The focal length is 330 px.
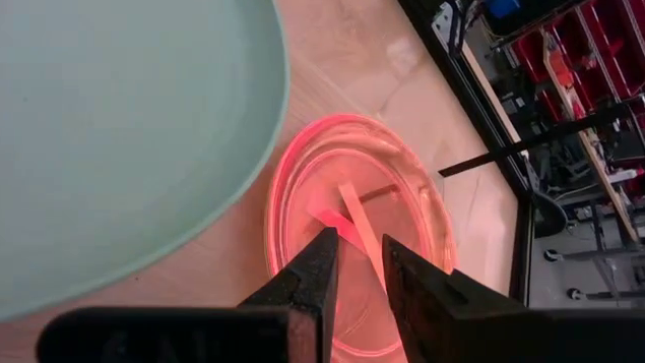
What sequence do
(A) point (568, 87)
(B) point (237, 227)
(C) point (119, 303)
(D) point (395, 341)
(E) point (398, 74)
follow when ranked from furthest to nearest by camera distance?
(A) point (568, 87) > (E) point (398, 74) > (D) point (395, 341) > (B) point (237, 227) > (C) point (119, 303)

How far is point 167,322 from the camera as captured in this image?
0.036 metres

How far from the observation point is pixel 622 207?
2.542m

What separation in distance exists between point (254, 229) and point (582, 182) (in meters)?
3.668

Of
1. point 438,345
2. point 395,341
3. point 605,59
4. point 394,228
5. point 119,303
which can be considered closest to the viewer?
point 438,345

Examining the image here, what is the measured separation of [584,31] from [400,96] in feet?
10.919

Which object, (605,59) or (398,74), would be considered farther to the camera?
(605,59)

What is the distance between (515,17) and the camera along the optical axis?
312.0 centimetres

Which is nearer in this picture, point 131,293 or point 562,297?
point 131,293

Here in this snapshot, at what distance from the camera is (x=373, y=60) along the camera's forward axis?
358 mm

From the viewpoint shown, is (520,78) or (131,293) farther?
(520,78)

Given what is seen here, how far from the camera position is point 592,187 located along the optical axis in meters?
2.800

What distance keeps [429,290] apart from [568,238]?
13.170 feet

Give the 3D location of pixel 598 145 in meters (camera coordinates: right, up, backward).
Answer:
(2.123, 0.273, -2.509)

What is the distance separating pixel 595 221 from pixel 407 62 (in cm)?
369.4

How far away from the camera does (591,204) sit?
316.3 centimetres

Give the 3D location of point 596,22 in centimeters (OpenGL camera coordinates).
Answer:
(226.4, 130.8, -270.4)

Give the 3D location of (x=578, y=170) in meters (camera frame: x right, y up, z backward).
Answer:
(2.398, 0.105, -3.061)

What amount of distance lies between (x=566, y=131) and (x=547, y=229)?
1.307 ft

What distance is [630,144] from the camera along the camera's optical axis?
8.946 feet

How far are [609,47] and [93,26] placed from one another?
3.762 metres

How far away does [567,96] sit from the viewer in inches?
86.50

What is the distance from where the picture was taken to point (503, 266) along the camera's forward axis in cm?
42.8
